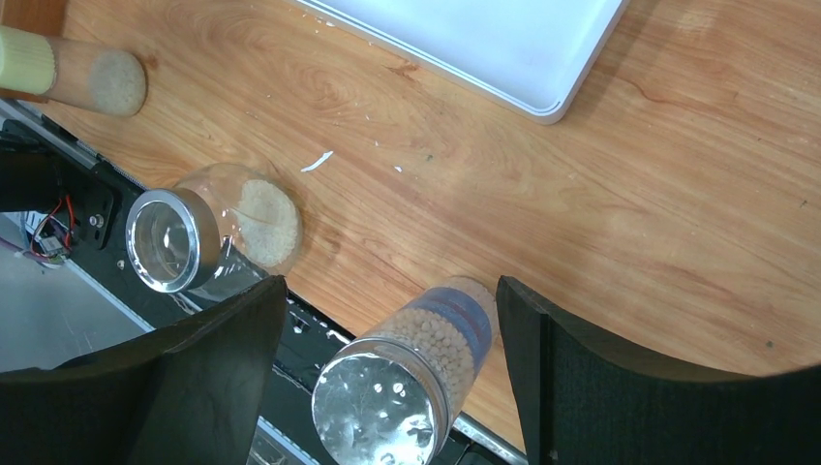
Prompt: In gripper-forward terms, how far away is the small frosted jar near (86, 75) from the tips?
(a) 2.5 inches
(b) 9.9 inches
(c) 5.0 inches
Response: (b)

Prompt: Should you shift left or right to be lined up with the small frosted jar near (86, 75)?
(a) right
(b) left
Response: (b)

